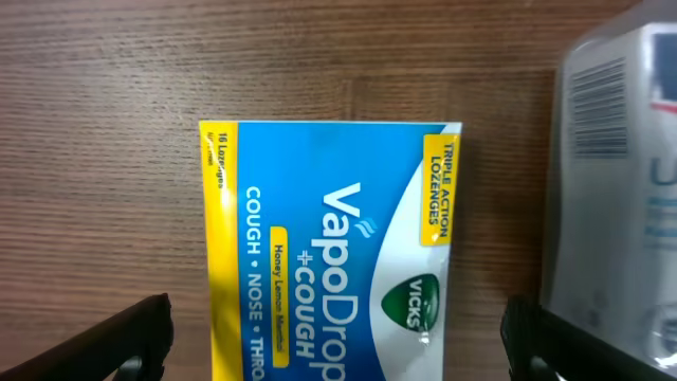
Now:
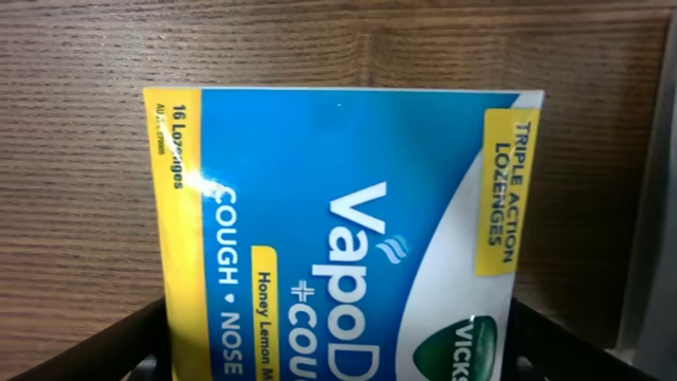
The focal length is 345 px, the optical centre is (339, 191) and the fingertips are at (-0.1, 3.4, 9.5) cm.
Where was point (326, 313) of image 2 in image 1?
[321, 273]
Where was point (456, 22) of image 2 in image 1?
[412, 72]
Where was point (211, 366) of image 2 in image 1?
[239, 314]
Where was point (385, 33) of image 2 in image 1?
[362, 80]
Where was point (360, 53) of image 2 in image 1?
[344, 94]
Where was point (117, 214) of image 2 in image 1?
[162, 212]
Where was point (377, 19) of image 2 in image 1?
[356, 70]
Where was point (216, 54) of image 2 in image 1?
[241, 94]
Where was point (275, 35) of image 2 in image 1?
[283, 81]
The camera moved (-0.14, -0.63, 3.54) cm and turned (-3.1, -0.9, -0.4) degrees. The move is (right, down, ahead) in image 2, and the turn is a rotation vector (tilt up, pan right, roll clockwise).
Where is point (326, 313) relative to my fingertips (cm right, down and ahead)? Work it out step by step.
Same point in image 1: (321, 273)
Lens distortion: small
Corrected for the turn = (321, 273) rotated by (3.1, 0.9, 0.4) degrees = (326, 253)
Disparity in y = 253 - 313 = -60 px
Pixels from centre = 253 - 191 = 62 px
Depth = (focal length * move down - pixels from centre * move ahead) / disparity = (345 * (-0.63) - 62 * 3.54) / (-60) = (-217.35 - 219.48) / (-60) = -436.83 / (-60) = 7.3 cm
Right of the camera = (x - centre x) * depth / focal length = (326 - 339) * 7.3 / 345 = -0.3 cm
Down from the camera = (y - centre y) * depth / focal length = (313 - 191) * 7.3 / 345 = 2.6 cm
Offset = (right, down, depth) - fingertips = (-0.3, 2.6, 7.3) - (-0.1, 3.4, 9.5) = (-0.2, -0.8, -2.2) cm
Would the fingertips close on that exact spot? maybe
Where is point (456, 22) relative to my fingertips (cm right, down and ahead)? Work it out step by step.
Same point in image 1: (412, 72)
Lens distortion: small
Corrected for the turn = (412, 72) rotated by (3.1, 0.9, 0.4) degrees = (420, 51)
Disparity in x = 420 - 456 = -36 px
Pixels from centre = 420 - 339 = 81 px
Depth = (focal length * move right - pixels from centre * move ahead) / disparity = (345 * (-0.14) - 81 * 3.54) / (-36) = (-48.3 - 286.74) / (-36) = -335.04 / (-36) = 9.3 cm
Right of the camera = (x - centre x) * depth / focal length = (456 - 339) * 9.3 / 345 = 3.2 cm
Down from the camera = (y - centre y) * depth / focal length = (22 - 191) * 9.3 / 345 = -4.6 cm
Offset = (right, down, depth) - fingertips = (3.2, -4.6, 9.3) - (-0.1, 3.4, 9.5) = (3.3, -8.0, -0.2) cm
Would the fingertips close on that exact spot? no
